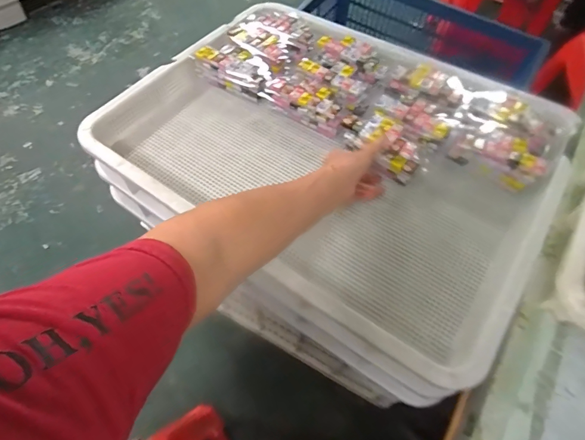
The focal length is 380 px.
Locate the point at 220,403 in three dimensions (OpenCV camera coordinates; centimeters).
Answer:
(-20.1, 51.1, 102.4)

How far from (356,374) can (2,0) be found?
2092mm

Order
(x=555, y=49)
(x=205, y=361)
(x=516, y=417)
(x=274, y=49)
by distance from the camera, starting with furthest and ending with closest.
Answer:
(x=555, y=49), (x=205, y=361), (x=274, y=49), (x=516, y=417)

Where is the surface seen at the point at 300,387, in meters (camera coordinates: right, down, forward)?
(0.024, 0.483, 1.069)

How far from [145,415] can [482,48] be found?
1.537 m

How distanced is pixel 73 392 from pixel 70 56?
6.350 feet

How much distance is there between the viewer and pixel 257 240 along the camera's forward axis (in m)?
0.319

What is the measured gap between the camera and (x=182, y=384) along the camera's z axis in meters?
1.007

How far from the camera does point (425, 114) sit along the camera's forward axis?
0.598m

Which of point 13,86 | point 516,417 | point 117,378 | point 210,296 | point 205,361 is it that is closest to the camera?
point 117,378

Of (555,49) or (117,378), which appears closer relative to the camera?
(117,378)

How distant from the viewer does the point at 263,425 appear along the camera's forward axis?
1.016 meters

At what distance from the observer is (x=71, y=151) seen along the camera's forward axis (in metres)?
1.411

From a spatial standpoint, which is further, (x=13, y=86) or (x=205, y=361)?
(x=13, y=86)

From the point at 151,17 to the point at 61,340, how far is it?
2.049 metres

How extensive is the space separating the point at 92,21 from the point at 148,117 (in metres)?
1.592

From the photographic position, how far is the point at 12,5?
5.598ft

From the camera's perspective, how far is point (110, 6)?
1.870 meters

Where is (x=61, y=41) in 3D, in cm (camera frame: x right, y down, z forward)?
(-106.9, -82.2, 176.5)

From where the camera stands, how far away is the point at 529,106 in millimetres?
613

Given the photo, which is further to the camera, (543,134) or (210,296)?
(543,134)

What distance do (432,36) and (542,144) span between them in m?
0.959

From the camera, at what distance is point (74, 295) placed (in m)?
0.196
